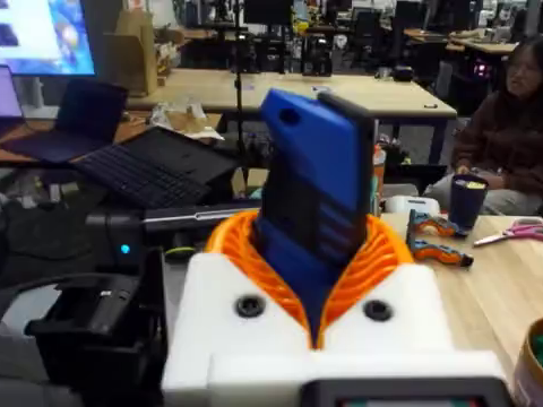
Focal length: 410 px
Is the point at (83, 113) nearer to the camera than the point at (203, 20), or the other way round?
Options: the point at (203, 20) | the point at (83, 113)
the point at (83, 113)

So how much further back is the point at (466, 33) than the point at (104, 225), then?
Options: 19.0 ft | 5.9 ft | 10.6 ft
10.6 ft

hey which is further back, the point at (256, 146) or the point at (88, 121)
Options: the point at (256, 146) | the point at (88, 121)
the point at (256, 146)

Tell me the distance from the viewpoint to the point at (321, 65).
Options: 8.9 ft | 4.0 ft | 2.7 ft | 6.0 ft
8.9 ft

Judging from the image, how far is the point at (466, 33) from the point at (104, 225)?
Options: 16.2 ft | 7.5 ft | 35.1 ft
16.2 ft

